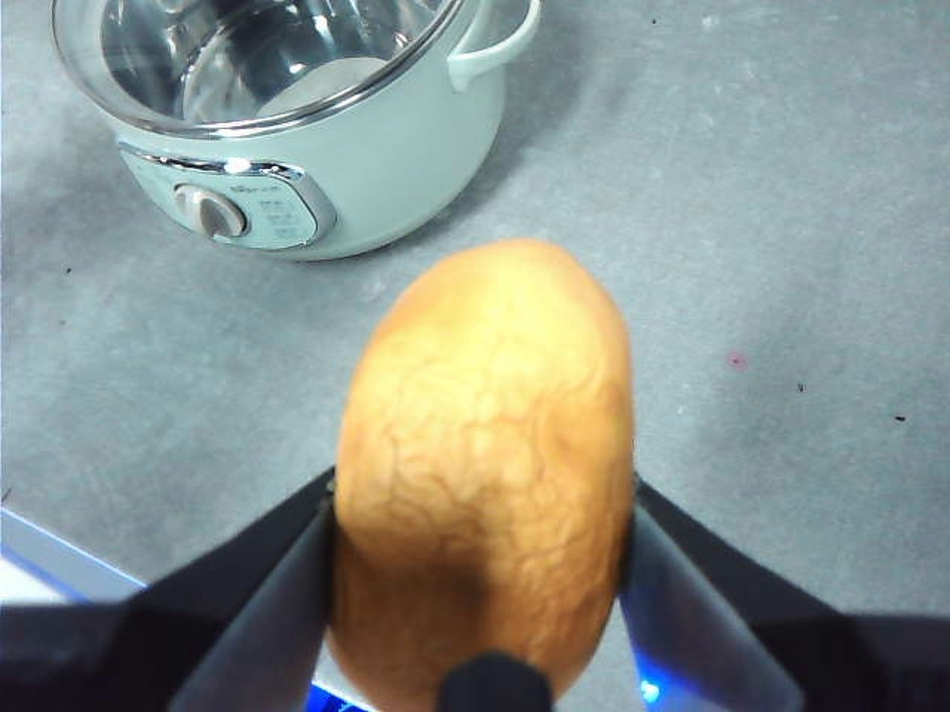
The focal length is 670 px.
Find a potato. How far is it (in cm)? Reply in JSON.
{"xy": [483, 476], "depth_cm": 9.2}
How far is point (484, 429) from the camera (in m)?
0.093
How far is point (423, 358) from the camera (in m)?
0.098
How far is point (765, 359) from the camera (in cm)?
38.9
